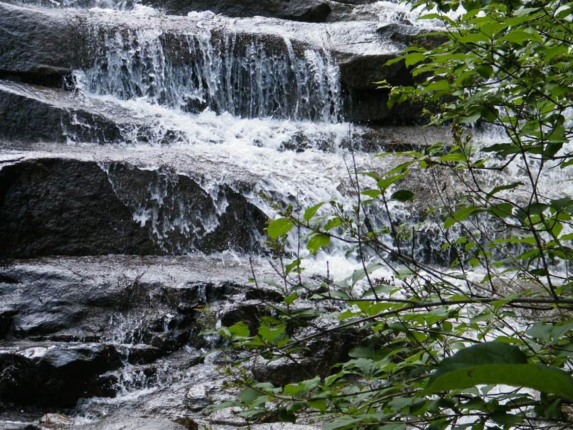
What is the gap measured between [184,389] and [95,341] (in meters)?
1.07

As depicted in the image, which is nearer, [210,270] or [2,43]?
[210,270]

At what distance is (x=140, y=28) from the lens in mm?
10838

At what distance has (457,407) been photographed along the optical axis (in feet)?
4.84

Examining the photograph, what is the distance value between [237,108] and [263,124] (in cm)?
68

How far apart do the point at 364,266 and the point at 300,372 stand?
3.65 m

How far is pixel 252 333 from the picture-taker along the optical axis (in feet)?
18.1

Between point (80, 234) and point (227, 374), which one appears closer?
point (227, 374)

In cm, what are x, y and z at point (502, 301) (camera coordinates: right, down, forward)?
(52, 21, 150)

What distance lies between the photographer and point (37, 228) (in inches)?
282

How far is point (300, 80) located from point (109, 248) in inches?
209

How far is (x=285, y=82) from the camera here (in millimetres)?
11106

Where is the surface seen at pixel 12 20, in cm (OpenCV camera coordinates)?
(-443, -315, 978)

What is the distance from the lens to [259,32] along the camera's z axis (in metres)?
11.4

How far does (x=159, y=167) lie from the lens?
7.76 meters

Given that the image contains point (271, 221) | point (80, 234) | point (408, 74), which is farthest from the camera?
point (408, 74)

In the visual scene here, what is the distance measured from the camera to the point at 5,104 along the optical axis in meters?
8.58

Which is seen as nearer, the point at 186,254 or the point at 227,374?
the point at 227,374

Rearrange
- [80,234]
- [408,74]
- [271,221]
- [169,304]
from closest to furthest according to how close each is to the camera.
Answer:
[271,221]
[169,304]
[80,234]
[408,74]

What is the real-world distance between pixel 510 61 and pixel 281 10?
12.7 m

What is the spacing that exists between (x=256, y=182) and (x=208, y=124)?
106 inches

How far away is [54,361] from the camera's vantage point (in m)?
5.07

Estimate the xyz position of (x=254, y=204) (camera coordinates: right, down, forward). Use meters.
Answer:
(-0.40, -0.13, 7.76)
